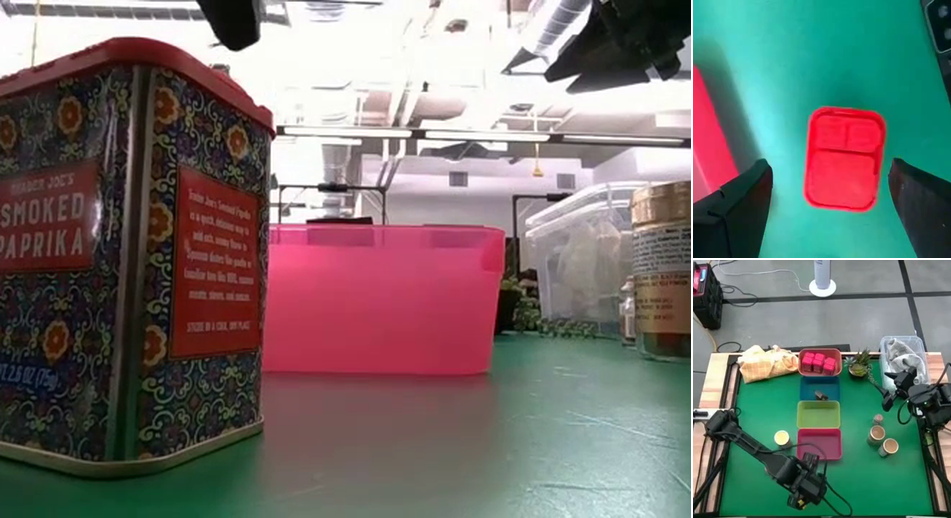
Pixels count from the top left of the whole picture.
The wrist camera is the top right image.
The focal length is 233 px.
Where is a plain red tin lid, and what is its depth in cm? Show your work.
Pixel: (844, 157)
Opposite edges: (839, 210), (848, 108)
Apparent size = sqrt((848 - 839)^2 + (210 - 108)^2) = 102 px
Actual size ≈ 6.8 cm
Depth = focal length * actual size / apparent size = 233 * 6.8 / 102 = 15.5 cm
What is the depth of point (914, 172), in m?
0.089
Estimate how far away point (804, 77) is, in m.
0.225
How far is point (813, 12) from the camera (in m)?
0.217
